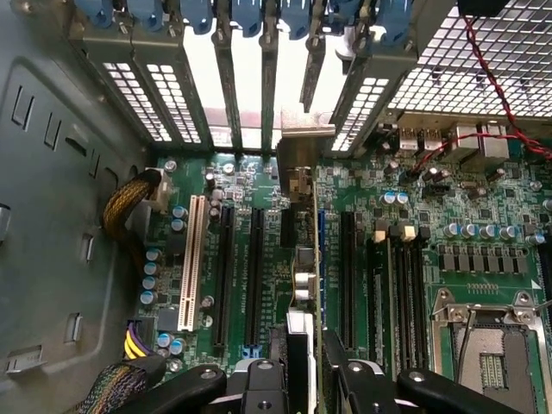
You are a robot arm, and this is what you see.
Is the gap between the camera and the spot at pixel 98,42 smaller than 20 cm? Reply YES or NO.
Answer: YES
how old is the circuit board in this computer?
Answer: can't tell from a photo
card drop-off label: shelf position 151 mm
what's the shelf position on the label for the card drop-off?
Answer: the label says 151 mm.
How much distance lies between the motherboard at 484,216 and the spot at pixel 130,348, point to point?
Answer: 24.8 cm
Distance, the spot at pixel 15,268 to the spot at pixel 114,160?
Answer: 8.9 cm
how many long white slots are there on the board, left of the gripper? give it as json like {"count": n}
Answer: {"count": 1}
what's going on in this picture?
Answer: a black gripper is holding a card upright over a green motherboard inside an open metal computer case, with cables and expansion slots around it.
